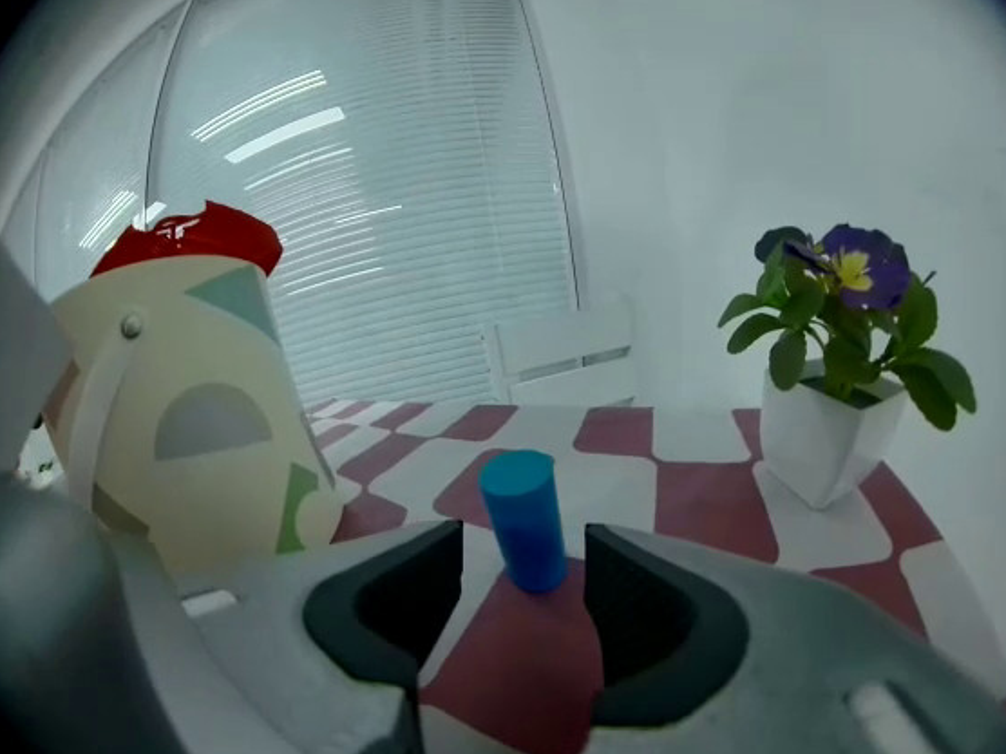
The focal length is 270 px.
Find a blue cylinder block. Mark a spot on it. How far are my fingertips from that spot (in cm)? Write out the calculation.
Where the fingertips would meet: pixel (512, 522), depth ≈ 10.7 cm
Blue cylinder block: pixel (525, 519), depth ≈ 9.2 cm
Ahead = object depth − fingertip depth = 9.2 − 10.7 = -1.5 cm
Right of the fingertips ≈ 0.6 cm
Down from the fingertips ≈ -0.8 cm
Straight-line distance = √(ahead² + right² + down²) = √((-1.5)² + 0.6² + (-0.8)²) = 1.8 cm
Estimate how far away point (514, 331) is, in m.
0.518
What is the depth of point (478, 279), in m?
0.555
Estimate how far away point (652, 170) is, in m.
0.508
